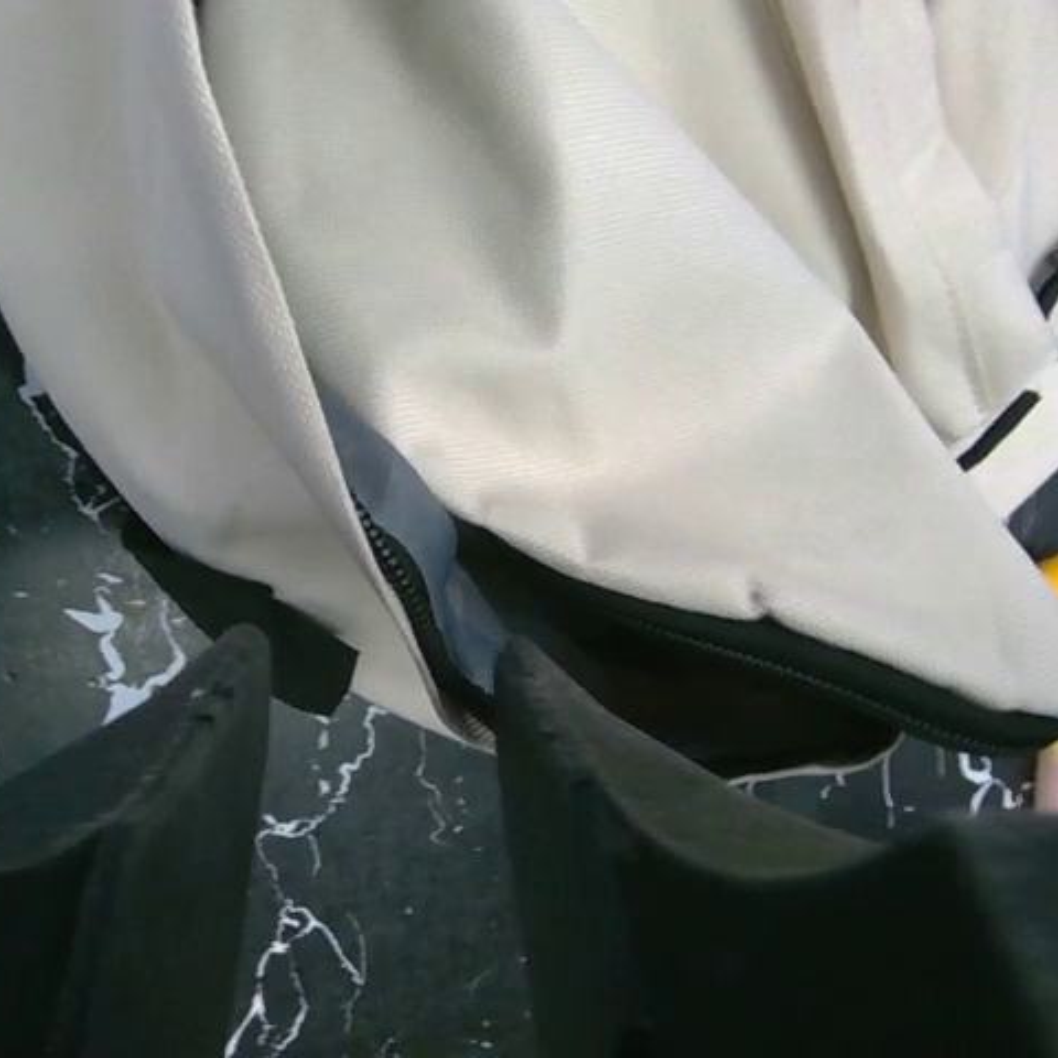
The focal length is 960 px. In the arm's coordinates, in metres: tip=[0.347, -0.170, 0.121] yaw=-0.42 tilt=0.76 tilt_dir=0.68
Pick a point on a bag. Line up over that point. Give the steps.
Bag: pixel (583, 320)
Where the gripper would land: (281, 573)
Offset right in the image ≈ 0.043 m
Offset up in the image ≈ 0.050 m
Image right, in the arm's axes = (cos(yaw), sin(yaw)) = (cos(-0.42), sin(-0.42)) = (0.913, -0.408)
Image up, in the arm's axes = (-sin(yaw), cos(yaw)) = (0.408, 0.913)
Move = offset right · image right + offset up · image up = 0.043 · (0.913, -0.408) + 0.050 · (0.408, 0.913) = (0.060, 0.028) m
Target = tip + move = (0.347, -0.170) + (0.060, 0.028) = (0.407, -0.142) m
Length of the move = √(0.060² + 0.028²) = 0.066 m
Already lined up (within 0.02 m)? 0.066 ≥ 0.02, so no
